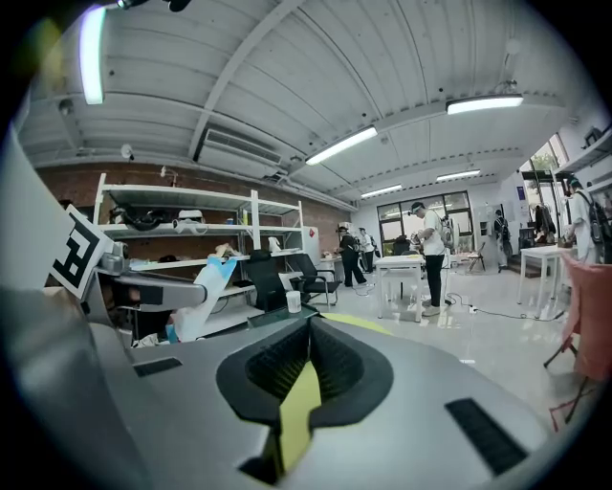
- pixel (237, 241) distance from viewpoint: 256.6 cm
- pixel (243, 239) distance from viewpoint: 258.6 cm
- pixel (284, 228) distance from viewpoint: 258.2 cm
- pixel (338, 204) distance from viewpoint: 501.5 cm
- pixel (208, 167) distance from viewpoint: 210.4 cm
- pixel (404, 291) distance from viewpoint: 274.7 cm
